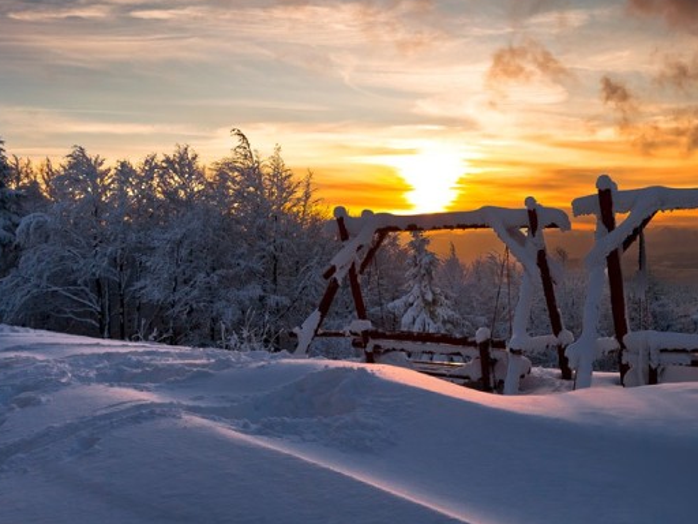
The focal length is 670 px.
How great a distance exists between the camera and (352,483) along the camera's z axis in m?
3.59

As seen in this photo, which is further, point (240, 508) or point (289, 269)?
point (289, 269)

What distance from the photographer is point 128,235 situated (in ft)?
103

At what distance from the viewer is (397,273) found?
40503 mm

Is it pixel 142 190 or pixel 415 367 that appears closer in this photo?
pixel 415 367

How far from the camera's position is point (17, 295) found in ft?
99.8

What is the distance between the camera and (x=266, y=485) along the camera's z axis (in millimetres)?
3622

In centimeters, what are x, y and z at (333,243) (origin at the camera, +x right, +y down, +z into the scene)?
(-68, -88, 3254)

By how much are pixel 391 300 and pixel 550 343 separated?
2476 centimetres

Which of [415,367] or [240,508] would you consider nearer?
[240,508]

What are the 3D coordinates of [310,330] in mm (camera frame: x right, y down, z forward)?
(-739, 1373, 13541)

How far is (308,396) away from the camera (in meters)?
5.70

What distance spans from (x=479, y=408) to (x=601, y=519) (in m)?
1.56

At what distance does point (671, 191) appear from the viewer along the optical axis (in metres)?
9.04

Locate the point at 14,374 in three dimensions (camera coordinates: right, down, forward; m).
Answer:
(-3.36, 1.14, 7.28)

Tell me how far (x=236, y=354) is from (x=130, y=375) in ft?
7.00

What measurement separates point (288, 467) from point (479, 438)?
1434mm

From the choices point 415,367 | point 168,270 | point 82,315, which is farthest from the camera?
point 82,315

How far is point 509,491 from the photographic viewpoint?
12.6 ft

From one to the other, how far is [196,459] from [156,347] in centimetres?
636

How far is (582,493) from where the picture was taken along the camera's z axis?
12.5 feet

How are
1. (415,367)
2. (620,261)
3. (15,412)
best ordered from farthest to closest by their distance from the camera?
(415,367) > (620,261) > (15,412)

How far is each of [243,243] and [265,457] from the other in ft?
89.4
